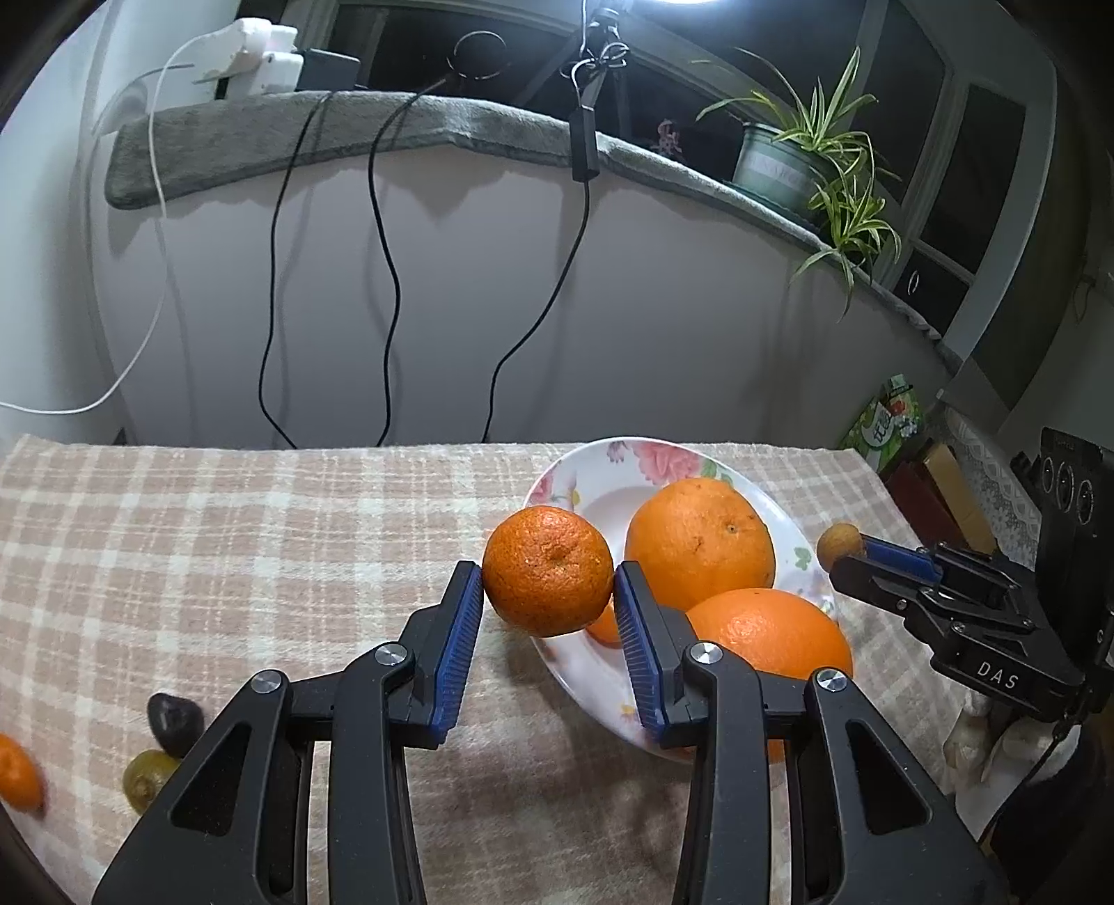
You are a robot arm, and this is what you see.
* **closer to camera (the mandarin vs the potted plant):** mandarin
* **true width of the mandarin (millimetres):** 37
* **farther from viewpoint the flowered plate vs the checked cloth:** flowered plate
